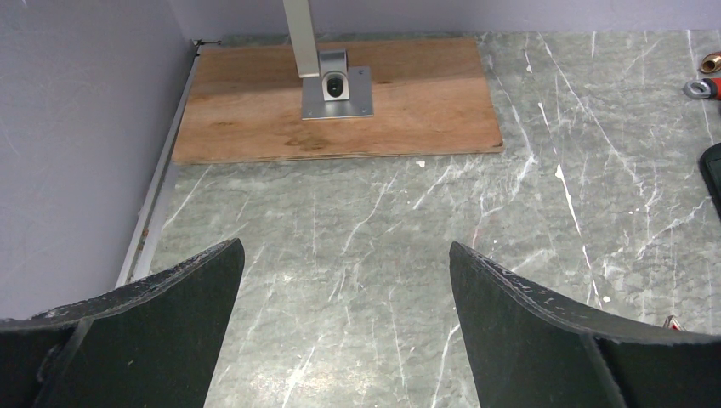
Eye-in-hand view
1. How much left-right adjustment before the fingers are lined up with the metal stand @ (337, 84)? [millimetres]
left 27 mm
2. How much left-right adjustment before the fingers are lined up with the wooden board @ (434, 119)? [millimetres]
right 105 mm
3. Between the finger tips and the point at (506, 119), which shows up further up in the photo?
the point at (506, 119)
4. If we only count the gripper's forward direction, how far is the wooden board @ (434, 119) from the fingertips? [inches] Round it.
approx. 13 in
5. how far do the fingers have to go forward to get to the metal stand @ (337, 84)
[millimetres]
approx. 351 mm
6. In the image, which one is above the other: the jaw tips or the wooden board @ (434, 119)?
the wooden board @ (434, 119)
